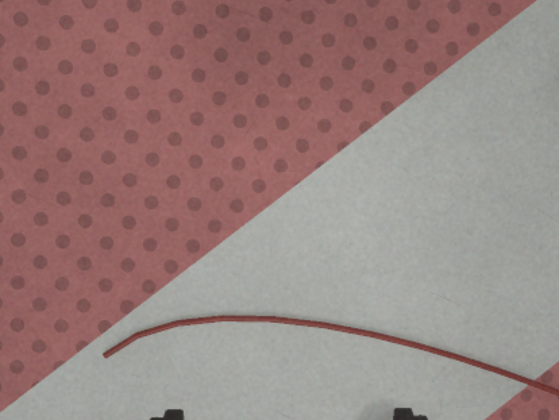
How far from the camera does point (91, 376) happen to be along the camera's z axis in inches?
12.67

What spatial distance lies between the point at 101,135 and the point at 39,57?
0.191 feet

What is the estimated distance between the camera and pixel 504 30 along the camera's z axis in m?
0.33

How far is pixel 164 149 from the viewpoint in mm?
320

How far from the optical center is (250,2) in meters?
0.32

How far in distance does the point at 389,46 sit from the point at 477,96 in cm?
6.5

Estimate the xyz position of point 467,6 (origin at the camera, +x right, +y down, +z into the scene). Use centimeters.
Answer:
(11.9, -12.9, 32.4)

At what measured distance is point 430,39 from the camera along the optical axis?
32.4 centimetres

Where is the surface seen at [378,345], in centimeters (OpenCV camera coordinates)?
(6.5, 8.8, 32.8)

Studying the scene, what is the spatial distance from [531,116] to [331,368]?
20.8 cm

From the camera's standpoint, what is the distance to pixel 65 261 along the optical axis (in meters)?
0.32

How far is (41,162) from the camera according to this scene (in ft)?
1.04

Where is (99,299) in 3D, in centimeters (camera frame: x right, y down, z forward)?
(-11.2, 5.6, 32.1)

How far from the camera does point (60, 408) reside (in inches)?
12.67

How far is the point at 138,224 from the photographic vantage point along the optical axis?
1.052 feet
